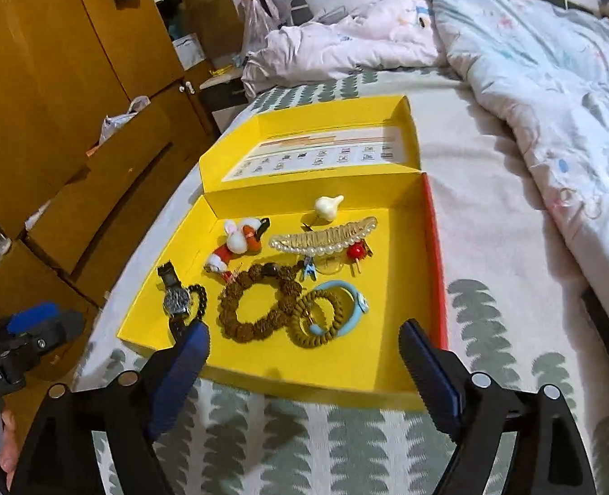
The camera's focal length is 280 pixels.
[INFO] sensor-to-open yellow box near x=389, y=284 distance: 11 inches.
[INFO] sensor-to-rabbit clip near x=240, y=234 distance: 13 inches.
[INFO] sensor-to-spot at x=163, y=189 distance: 46 inches.
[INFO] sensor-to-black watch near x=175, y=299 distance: 12 inches.
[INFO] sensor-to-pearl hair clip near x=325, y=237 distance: 11 inches.
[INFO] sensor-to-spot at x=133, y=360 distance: 11 inches.
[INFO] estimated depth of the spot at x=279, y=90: 33 inches.
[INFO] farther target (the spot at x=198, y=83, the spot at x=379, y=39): The spot at x=198, y=83.
